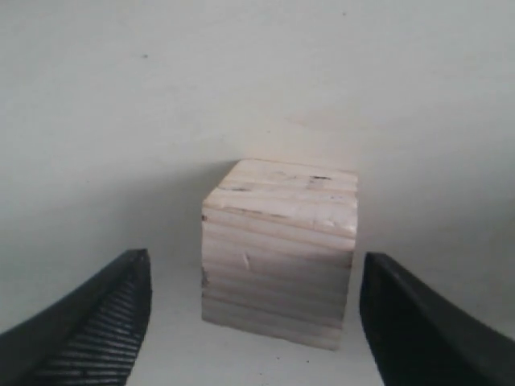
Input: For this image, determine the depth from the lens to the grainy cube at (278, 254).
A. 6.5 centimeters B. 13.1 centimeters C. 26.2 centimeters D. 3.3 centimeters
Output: B. 13.1 centimeters
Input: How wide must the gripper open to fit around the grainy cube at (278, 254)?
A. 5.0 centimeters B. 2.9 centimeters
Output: A. 5.0 centimeters
